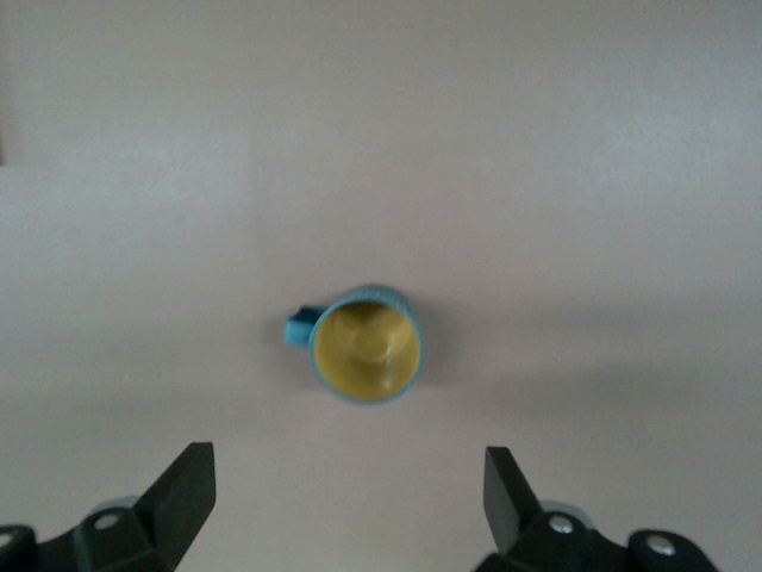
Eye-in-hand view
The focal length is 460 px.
Quick one: fingertip distance to the cup? Reply in plain English. Answer: Straight-line range from the fingertips to the cup: 26.2 cm.
